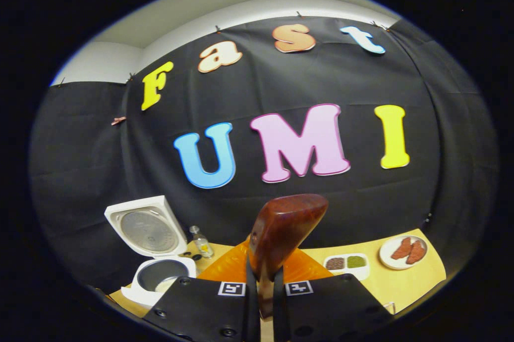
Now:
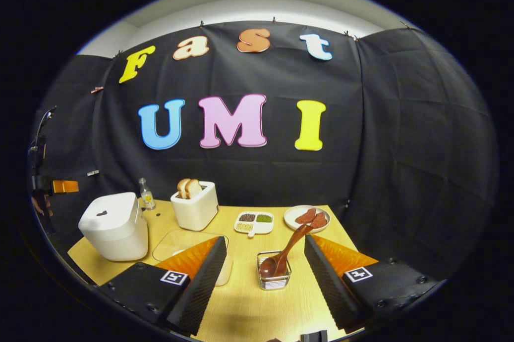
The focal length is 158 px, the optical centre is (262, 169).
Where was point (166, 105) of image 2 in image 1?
[208, 132]
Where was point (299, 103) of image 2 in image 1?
[376, 110]
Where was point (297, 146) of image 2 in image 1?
[383, 165]
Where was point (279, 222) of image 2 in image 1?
[374, 263]
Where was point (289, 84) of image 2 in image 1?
[357, 87]
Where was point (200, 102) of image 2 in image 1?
[253, 123]
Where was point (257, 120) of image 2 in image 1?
[334, 139]
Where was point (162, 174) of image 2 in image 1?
[216, 217]
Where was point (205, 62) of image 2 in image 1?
[243, 71]
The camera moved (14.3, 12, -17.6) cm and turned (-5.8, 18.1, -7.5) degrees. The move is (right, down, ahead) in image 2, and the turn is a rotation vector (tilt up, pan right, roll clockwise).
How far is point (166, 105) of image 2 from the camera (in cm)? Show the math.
Match in image 1: (208, 132)
Lens distortion: too large to triangulate
Depth by eye ≈ 69.3 cm
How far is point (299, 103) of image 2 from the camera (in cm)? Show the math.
Match in image 1: (376, 110)
Lens distortion: too large to triangulate
Depth by eye ≈ 77.3 cm
